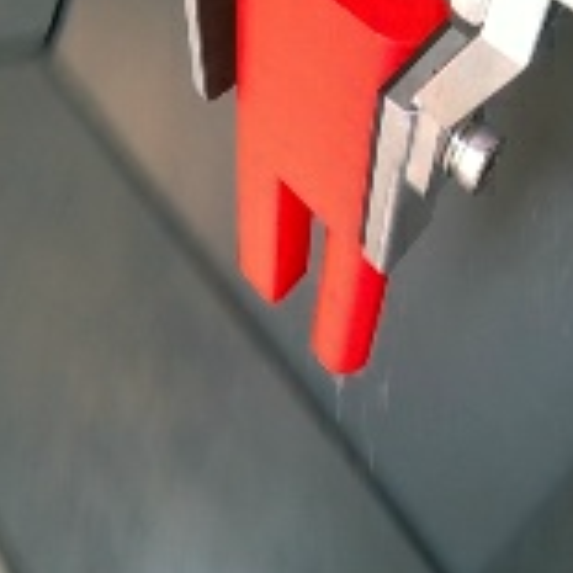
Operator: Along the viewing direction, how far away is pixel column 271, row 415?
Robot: 0.414 meters
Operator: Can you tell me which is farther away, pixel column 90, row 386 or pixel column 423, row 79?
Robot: pixel column 90, row 386
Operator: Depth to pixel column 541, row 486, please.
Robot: 0.350 meters
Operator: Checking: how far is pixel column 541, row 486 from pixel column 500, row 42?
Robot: 0.304 meters
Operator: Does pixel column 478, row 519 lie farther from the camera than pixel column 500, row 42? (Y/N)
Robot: Y
